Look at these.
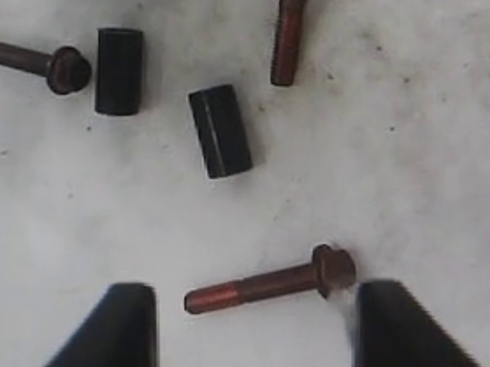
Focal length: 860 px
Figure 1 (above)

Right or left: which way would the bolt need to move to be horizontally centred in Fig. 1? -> right
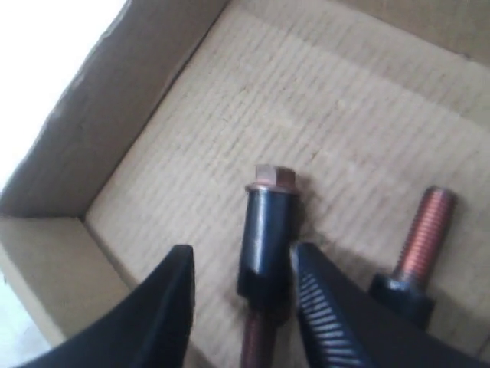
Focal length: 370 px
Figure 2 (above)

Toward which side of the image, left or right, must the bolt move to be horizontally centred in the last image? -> left
